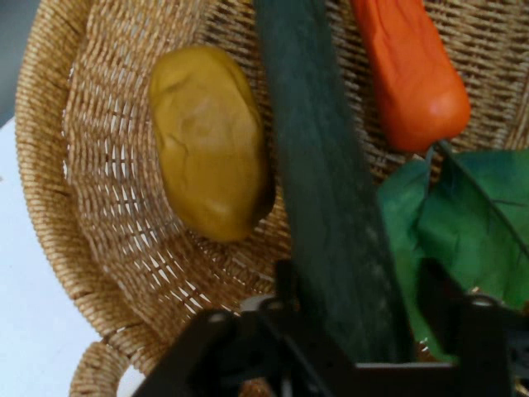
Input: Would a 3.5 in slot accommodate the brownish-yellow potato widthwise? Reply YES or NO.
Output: YES
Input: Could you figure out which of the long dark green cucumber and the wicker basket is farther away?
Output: wicker basket
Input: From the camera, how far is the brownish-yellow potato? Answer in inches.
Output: 8.7
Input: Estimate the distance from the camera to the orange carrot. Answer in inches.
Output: 9.0
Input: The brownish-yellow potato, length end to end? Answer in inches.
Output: 3.7
